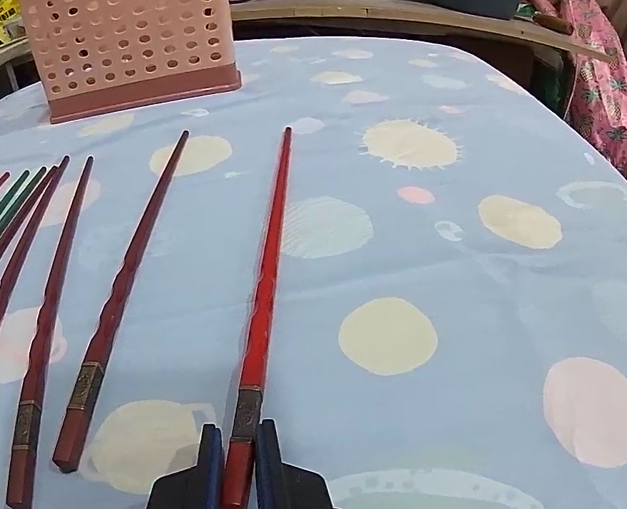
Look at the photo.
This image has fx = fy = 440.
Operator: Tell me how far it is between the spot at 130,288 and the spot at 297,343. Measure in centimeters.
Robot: Just about 7.7 centimeters.
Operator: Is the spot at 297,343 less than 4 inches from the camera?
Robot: nope
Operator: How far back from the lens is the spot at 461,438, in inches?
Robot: The camera is 4.8 inches from the spot at 461,438.
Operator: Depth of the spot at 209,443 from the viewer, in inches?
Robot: Roughly 4.1 inches from the viewpoint.
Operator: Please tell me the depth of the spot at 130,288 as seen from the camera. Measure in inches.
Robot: It's about 6.9 inches away.
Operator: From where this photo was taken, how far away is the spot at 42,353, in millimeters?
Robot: About 144 millimeters from the camera.
